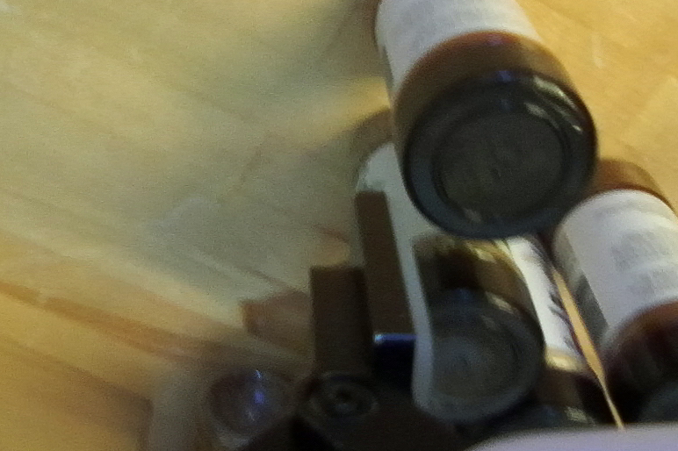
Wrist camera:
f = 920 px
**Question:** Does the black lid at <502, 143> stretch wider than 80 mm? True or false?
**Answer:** False

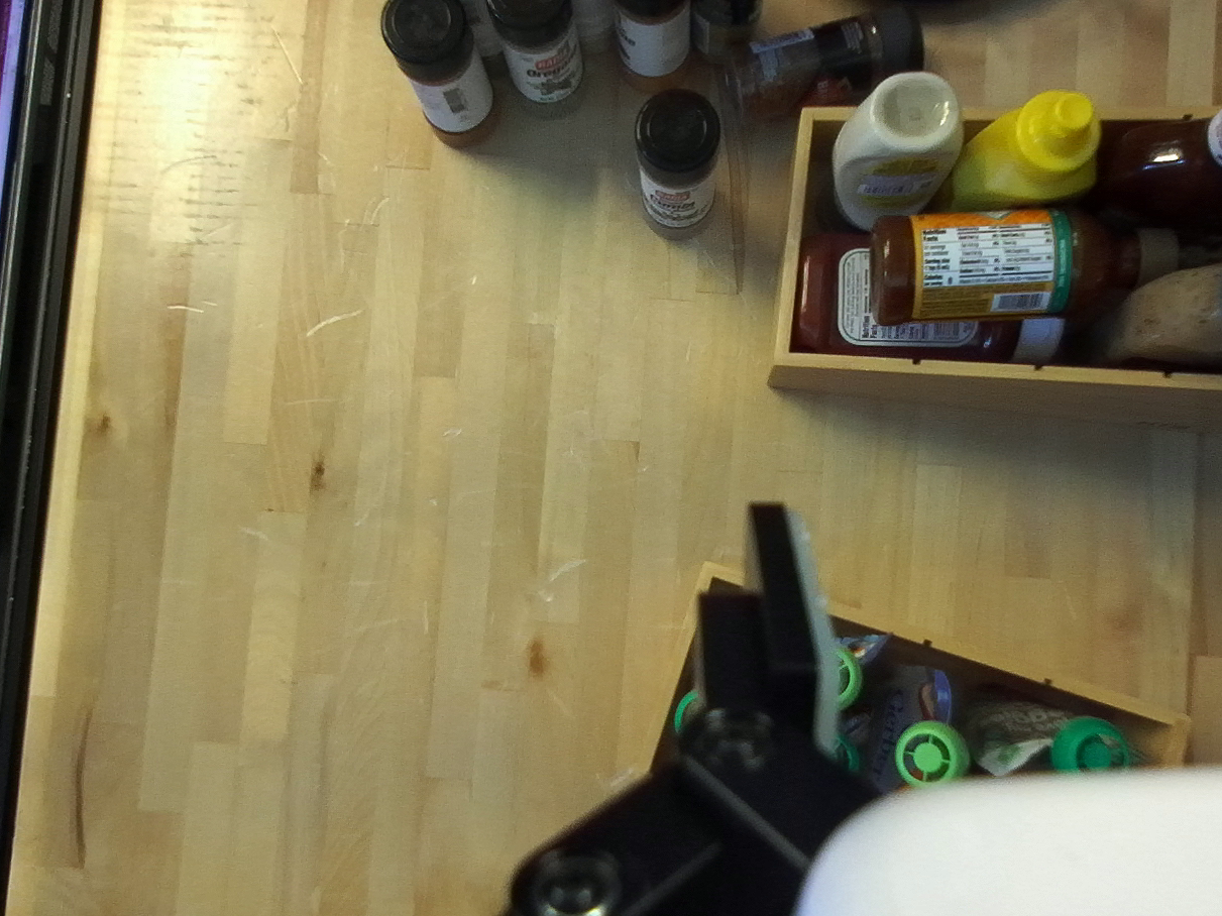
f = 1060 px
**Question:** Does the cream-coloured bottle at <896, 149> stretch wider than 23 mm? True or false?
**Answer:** True

